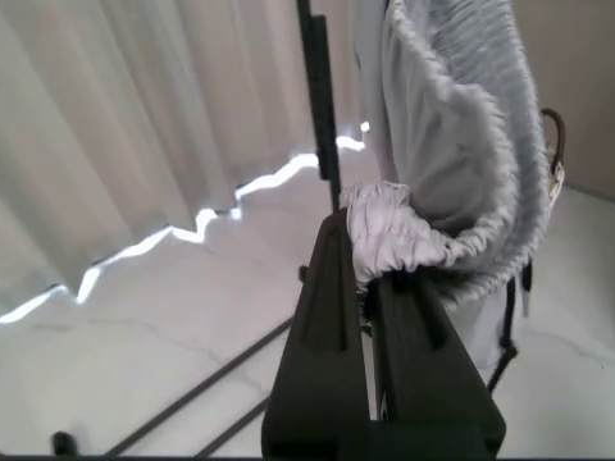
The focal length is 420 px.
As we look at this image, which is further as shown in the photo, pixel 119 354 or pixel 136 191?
pixel 136 191

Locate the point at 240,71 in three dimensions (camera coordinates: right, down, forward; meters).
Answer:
(-0.213, -0.511, 1.336)

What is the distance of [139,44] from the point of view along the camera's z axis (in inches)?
44.17

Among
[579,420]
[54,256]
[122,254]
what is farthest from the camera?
[122,254]

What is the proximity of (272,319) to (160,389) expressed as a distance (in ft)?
1.074

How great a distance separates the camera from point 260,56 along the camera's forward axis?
1.360 m

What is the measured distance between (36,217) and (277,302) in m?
0.709

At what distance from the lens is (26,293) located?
1.242m

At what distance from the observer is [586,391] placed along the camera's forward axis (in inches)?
34.79

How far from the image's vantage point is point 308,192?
1574mm

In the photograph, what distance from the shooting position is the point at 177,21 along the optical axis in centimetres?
112.1

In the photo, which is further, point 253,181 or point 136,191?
point 253,181

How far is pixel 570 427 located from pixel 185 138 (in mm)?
1259

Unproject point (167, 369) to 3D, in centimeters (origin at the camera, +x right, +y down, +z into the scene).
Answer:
(-35.8, 35.7, 107.1)

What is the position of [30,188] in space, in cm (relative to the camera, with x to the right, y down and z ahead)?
(-75.1, -11.3, 114.0)

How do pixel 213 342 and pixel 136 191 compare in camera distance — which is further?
pixel 136 191

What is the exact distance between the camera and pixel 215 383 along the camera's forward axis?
1.024 metres

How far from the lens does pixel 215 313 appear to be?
1.193 metres

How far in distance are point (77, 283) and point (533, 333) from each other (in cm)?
130.2

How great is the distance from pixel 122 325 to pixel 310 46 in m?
0.937

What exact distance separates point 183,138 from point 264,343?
2.247 ft

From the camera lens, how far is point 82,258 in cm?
130.9

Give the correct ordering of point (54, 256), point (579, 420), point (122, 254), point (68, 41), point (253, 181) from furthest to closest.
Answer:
point (253, 181) → point (122, 254) → point (54, 256) → point (68, 41) → point (579, 420)
